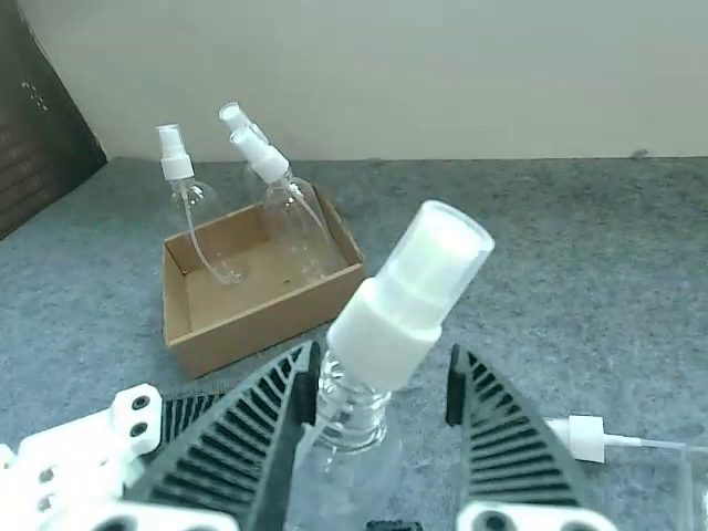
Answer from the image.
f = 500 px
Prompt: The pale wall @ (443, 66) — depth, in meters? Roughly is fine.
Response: 0.47 m

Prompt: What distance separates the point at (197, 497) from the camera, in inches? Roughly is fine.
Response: 3 in

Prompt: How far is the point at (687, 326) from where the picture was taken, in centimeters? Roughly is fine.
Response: 31 cm

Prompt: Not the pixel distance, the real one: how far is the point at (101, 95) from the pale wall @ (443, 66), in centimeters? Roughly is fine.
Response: 48 cm

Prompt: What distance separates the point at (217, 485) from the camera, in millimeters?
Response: 82 mm

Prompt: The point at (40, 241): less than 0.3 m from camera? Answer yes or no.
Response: no

